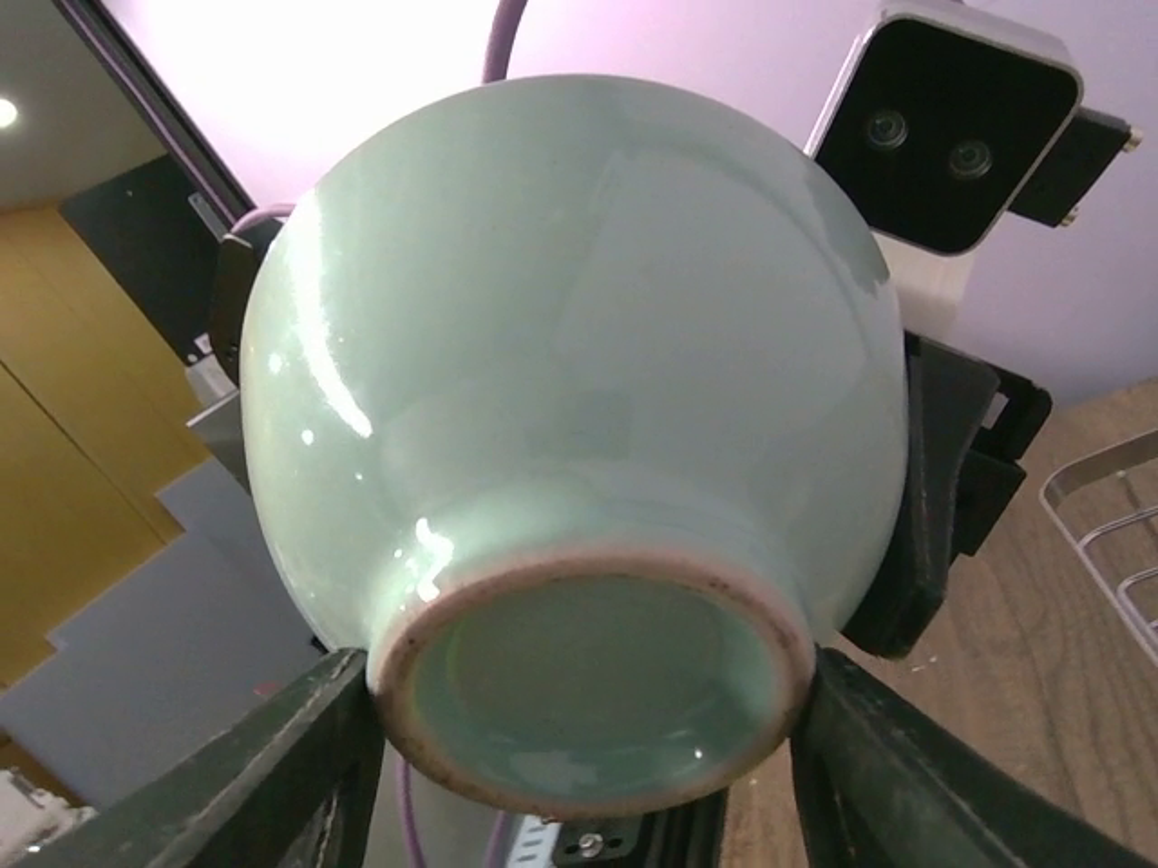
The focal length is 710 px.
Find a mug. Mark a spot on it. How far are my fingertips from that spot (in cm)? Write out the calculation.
Where the fingertips would meet: at (587, 688), depth ≈ 9.5 cm
Mug: at (572, 353), depth ≈ 8.2 cm
Ahead = object depth − fingertip depth = 8.2 − 9.5 = -1.3 cm
Right of the fingertips ≈ -0.2 cm
Down from the fingertips ≈ -4.4 cm
Straight-line distance = √(ahead² + right² + down²) = √((-1.3)² + (-0.2)² + (-4.4)²) = 4.6 cm
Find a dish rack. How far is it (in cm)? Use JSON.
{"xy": [1099, 498], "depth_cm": 45.2}
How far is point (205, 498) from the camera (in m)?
3.012
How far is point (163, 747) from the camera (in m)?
2.640
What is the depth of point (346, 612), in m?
0.092
